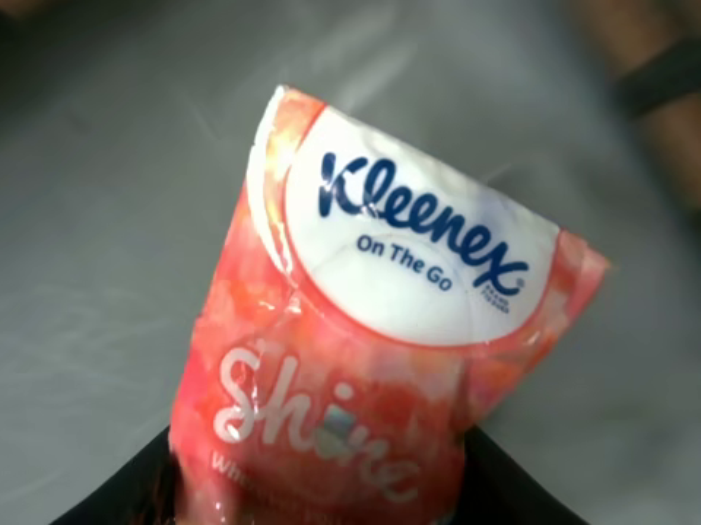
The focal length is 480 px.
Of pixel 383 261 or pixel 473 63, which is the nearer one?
pixel 383 261

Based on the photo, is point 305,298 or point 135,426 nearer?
point 305,298

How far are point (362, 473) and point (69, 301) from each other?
0.118m

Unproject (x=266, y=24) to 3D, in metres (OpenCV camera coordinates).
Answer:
(-0.023, -0.066, 0.130)

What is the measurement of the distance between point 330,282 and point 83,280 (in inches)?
4.32

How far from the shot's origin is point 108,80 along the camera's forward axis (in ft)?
0.431

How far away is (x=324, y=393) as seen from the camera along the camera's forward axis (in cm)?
6.2

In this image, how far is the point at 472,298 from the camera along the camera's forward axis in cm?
6.5

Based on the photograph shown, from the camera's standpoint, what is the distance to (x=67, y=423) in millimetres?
146

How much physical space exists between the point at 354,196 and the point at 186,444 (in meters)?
0.043

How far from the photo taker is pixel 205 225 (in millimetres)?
137

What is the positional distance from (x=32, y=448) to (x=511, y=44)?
19.1 centimetres

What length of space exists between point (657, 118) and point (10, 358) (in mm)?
205

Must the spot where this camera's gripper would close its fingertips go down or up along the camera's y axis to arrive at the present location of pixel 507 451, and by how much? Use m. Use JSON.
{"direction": "down", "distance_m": 0.024}

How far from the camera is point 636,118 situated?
0.135m

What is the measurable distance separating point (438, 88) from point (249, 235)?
0.091 m

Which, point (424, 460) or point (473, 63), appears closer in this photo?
point (424, 460)

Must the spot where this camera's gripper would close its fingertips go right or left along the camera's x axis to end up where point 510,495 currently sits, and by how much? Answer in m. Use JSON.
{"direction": "right", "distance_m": 0.027}

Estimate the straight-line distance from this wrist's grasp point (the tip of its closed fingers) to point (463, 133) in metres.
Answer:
0.090

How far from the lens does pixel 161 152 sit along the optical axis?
0.441 ft

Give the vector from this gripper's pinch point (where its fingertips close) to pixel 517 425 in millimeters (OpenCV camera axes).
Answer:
(57, 16, 52)

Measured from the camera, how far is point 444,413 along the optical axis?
0.215ft

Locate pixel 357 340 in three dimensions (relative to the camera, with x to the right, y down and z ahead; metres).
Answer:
(0.001, 0.010, 0.062)

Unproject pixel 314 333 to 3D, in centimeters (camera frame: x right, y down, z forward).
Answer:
(-0.5, 0.9, 6.2)

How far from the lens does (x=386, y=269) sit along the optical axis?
0.208 feet
